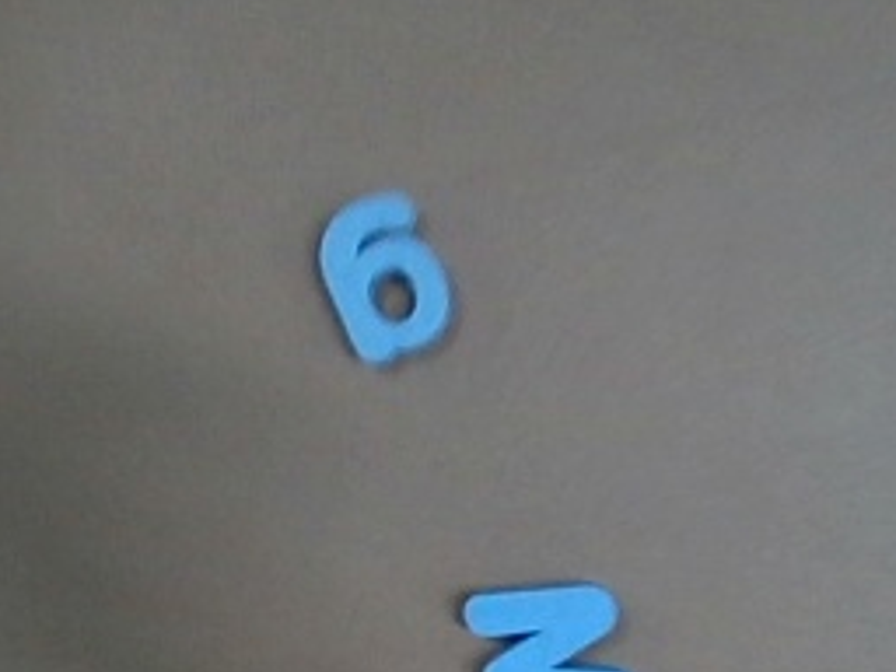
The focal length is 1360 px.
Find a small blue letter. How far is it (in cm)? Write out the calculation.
Pixel: (372, 246)
Opposite edges: (353, 205), (416, 353)
Span in pixels = sqrt((416 - 353)^2 + (353 - 205)^2) = 161 px
Real span ≈ 3.4 cm
Depth = focal length * real span / span in pixels = 1360 * 3.4 / 161 = 28.7 cm
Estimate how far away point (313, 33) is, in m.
0.295
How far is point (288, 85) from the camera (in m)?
0.296
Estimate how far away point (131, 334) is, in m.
0.304
